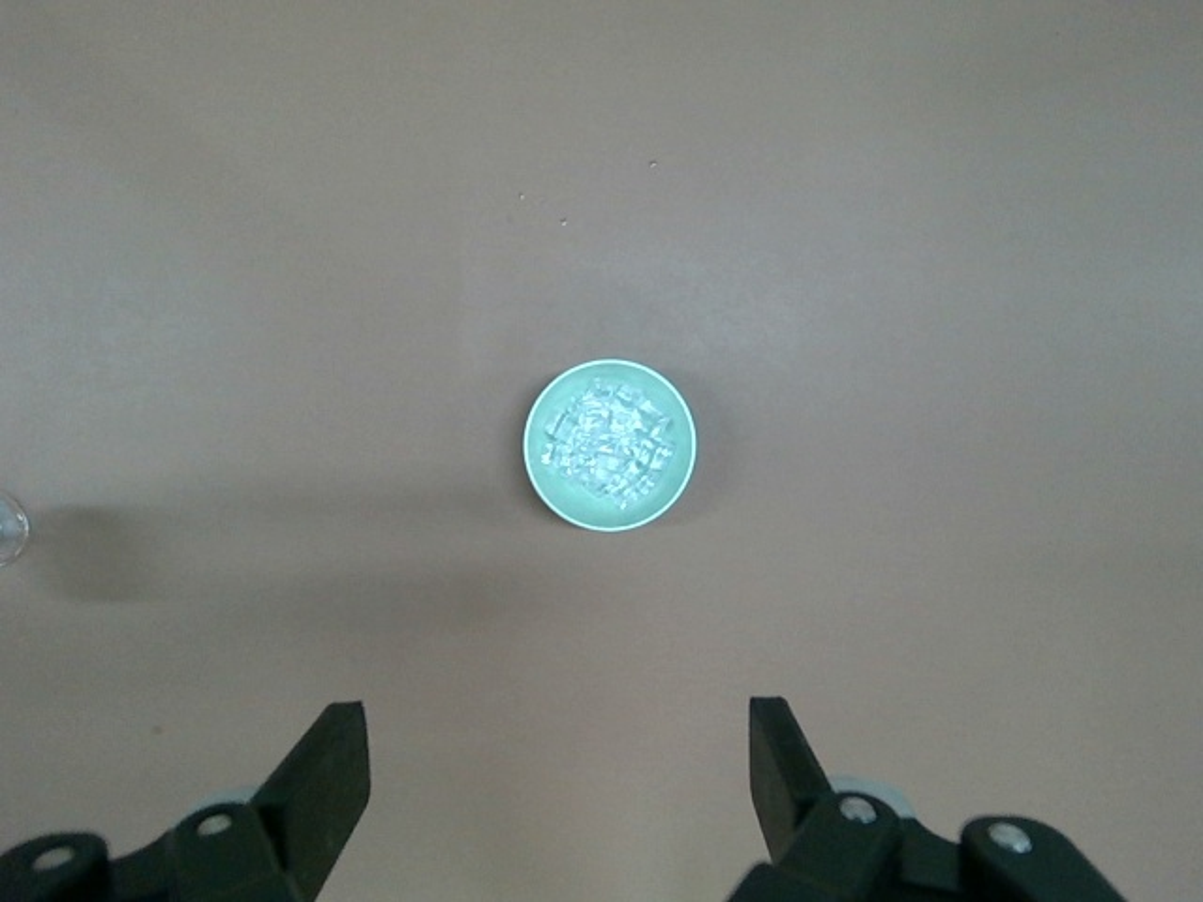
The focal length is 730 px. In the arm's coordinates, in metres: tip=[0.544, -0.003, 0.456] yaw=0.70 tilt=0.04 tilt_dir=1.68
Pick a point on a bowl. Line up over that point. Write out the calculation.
Bowl: pixel (594, 512)
Where the gripper would land: (575, 483)
Offset right in the picture ~ 0.015 m
Offset up in the picture ~ -0.022 m
Picture right, in the arm's axes = (cos(yaw), sin(yaw)) = (cos(0.70), sin(0.70)) = (0.765, 0.644)
Picture up, in the arm's axes = (-sin(yaw), cos(yaw)) = (-0.644, 0.765)
Move = offset right * picture right + offset up * picture up = 0.015 * (0.765, 0.644) + (-0.022) * (-0.644, 0.765) = (0.026, -0.007) m
New position = tip + move = (0.544, -0.003) + (0.026, -0.007) = (0.570, -0.010) m
Length of the move = sqrt(0.026**2 + (-0.007)**2) = 0.027 m
Lined up before moving (within 0.02 m)? 0.027 >= 0.02, so no
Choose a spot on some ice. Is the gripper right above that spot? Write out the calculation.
Ice: pixel (608, 446)
Where the gripper would land: (575, 483)
Offset right in the picture ~ 0.027 m
Offset up in the picture ~ 0.031 m
Picture right, in the arm's axes = (cos(yaw), sin(yaw)) = (cos(0.70), sin(0.70)) = (0.765, 0.644)
Picture up, in the arm's axes = (-sin(yaw), cos(yaw)) = (-0.644, 0.765)
Move = offset right * picture right + offset up * picture up = 0.027 * (0.765, 0.644) + 0.031 * (-0.644, 0.765) = (0.001, 0.041) m
New position = tip + move = (0.544, -0.003) + (0.001, 0.041) = (0.545, 0.038) m
Length of the move = sqrt(0.001**2 + 0.041**2) = 0.041 m
Lined up (within 0.02 m)? 0.041 >= 0.02, so no
